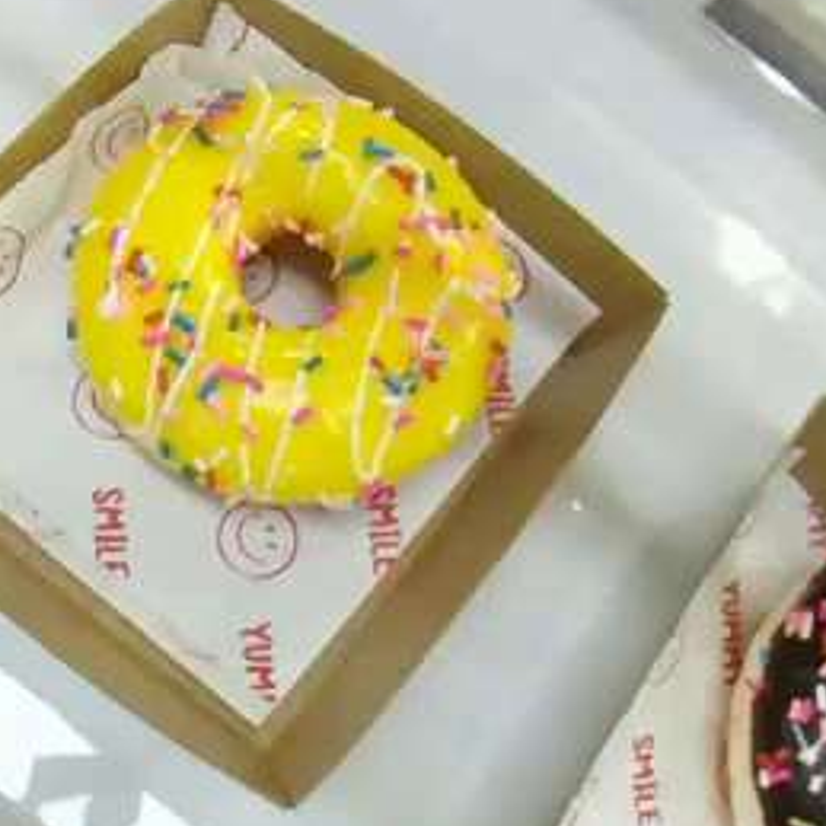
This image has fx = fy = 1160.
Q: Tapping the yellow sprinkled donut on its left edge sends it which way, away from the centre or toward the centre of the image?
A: toward the centre
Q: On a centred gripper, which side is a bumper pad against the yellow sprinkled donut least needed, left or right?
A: right
